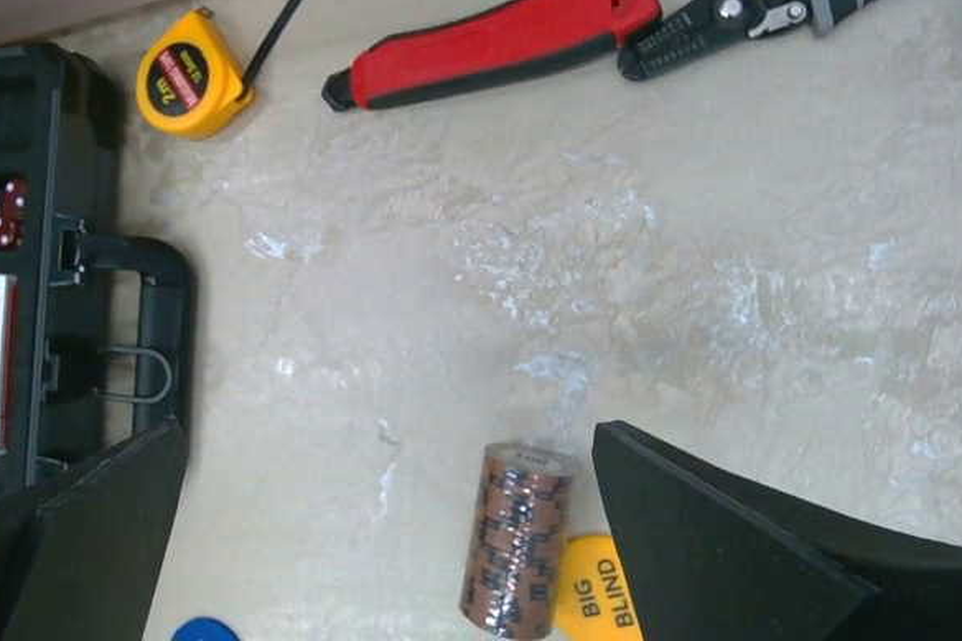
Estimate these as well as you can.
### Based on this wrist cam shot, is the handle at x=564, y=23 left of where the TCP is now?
Nope

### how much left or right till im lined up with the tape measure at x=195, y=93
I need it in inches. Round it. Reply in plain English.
4 inches to the left to line up with the tape measure at x=195, y=93.

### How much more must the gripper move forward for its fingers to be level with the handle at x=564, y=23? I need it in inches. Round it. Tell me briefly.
About 8 inches.

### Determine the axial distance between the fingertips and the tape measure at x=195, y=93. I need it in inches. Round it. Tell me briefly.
10 inches more.

